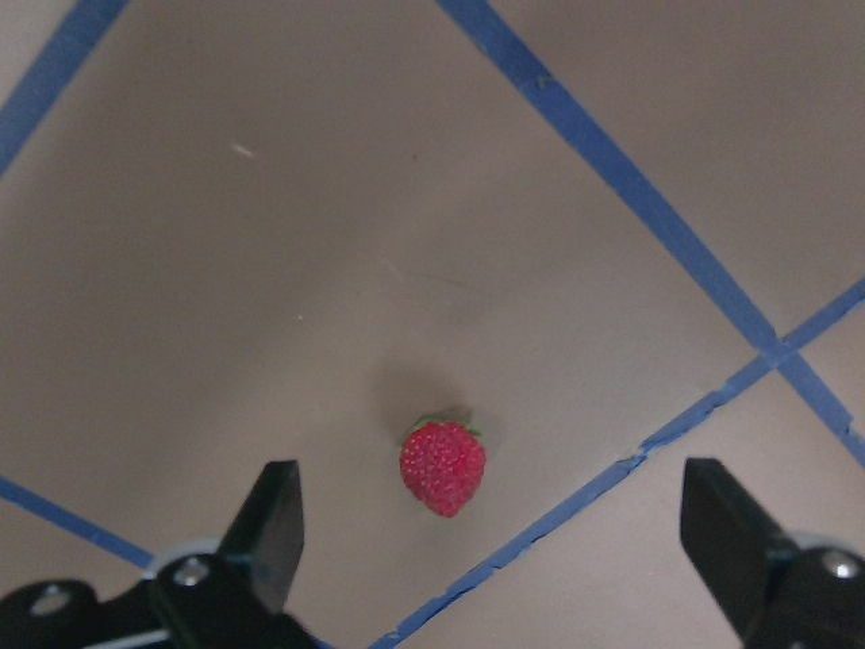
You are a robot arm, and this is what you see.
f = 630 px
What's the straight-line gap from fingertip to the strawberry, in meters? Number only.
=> 0.061
